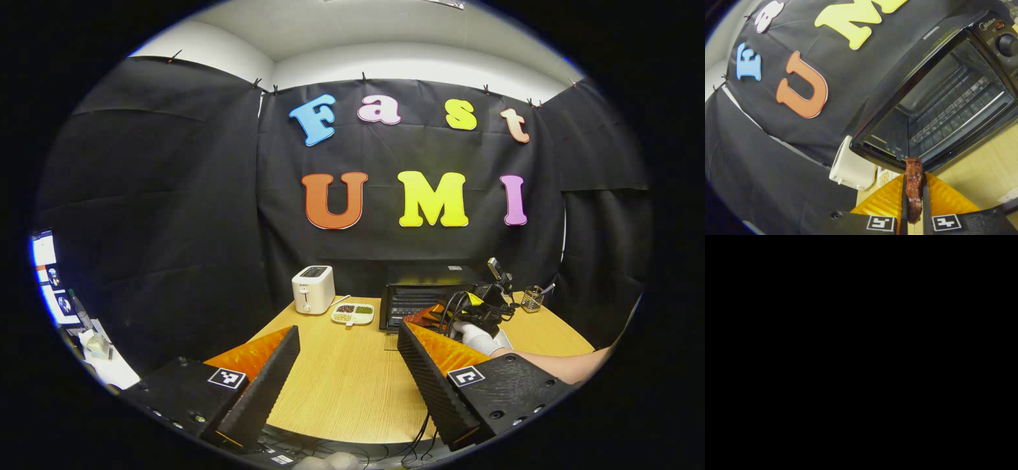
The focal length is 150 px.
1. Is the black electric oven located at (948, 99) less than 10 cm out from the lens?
no
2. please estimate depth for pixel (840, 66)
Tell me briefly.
Around 59.0 cm.
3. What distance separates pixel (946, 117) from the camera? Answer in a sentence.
Pixel (946, 117) sits about 30.8 cm away.
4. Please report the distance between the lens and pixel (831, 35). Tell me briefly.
53.3 cm, roughly.
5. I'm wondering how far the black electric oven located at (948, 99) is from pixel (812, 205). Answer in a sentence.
I get 84.3 cm.
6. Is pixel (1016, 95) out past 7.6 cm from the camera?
yes
